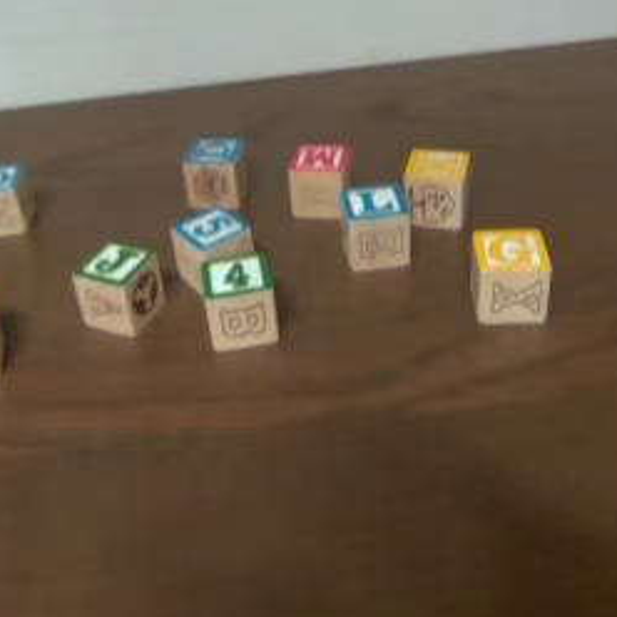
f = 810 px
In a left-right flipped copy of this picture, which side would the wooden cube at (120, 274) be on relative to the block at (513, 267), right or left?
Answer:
right
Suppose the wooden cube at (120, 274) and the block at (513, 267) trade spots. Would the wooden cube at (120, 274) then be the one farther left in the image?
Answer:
no
